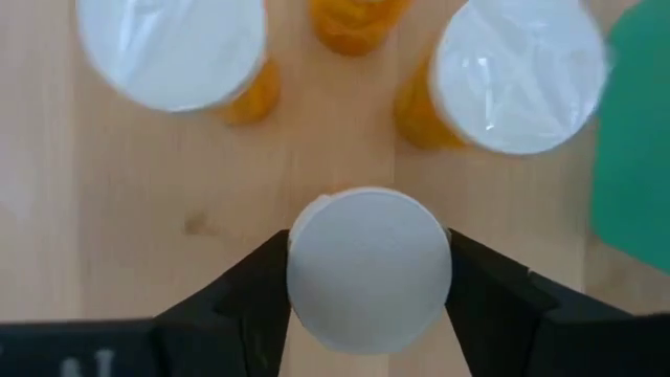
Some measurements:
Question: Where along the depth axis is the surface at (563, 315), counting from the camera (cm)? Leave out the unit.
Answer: 5.6

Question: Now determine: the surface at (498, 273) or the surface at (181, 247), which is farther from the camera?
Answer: surface at (181, 247)

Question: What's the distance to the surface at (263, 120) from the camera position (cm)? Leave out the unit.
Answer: 15.1

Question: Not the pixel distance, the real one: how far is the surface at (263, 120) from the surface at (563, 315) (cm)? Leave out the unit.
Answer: 12.9

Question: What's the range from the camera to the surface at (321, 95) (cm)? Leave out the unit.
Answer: 15.2

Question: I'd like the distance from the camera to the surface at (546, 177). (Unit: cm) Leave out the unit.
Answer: 16.1

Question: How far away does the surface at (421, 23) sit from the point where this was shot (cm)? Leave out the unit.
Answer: 15.3

